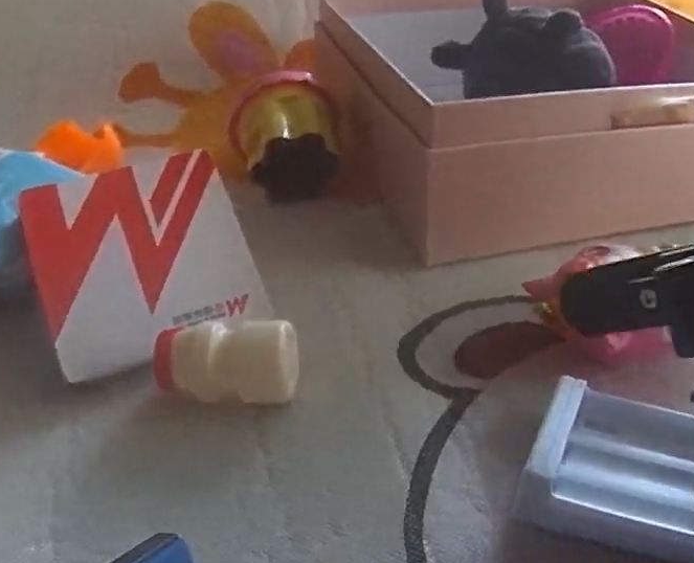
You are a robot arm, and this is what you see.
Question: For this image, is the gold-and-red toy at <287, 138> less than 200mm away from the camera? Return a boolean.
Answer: False

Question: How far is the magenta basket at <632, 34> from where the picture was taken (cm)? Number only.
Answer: 42.5

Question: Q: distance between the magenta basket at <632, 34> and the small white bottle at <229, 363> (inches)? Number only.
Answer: 12.8

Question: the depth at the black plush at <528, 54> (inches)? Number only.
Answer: 14.7

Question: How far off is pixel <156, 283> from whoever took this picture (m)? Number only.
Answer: 0.281

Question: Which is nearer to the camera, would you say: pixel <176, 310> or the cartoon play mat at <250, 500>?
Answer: cartoon play mat at <250, 500>

